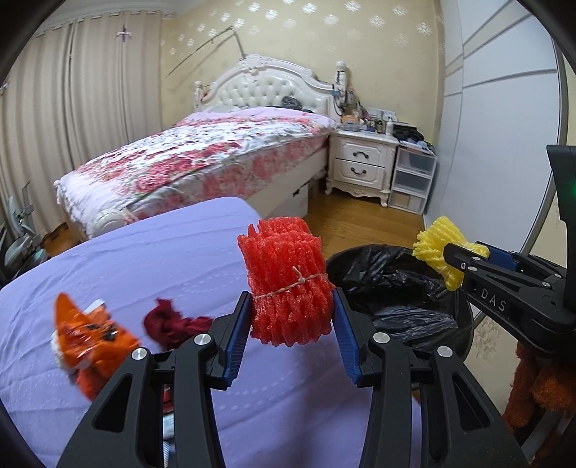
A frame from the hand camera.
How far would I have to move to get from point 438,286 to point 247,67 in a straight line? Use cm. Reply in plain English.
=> The 3D distance between point 438,286 and point 247,67 comes to 252.0 cm.
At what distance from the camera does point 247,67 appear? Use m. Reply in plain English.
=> In camera coordinates, point 247,67 has a depth of 1.771 m.
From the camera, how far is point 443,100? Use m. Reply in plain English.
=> From the lens, point 443,100 is about 1.220 m away.
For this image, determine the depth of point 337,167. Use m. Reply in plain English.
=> Relative to the camera, point 337,167 sits at a depth of 1.682 m.
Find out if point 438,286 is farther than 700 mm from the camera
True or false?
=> False
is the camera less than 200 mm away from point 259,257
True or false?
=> True
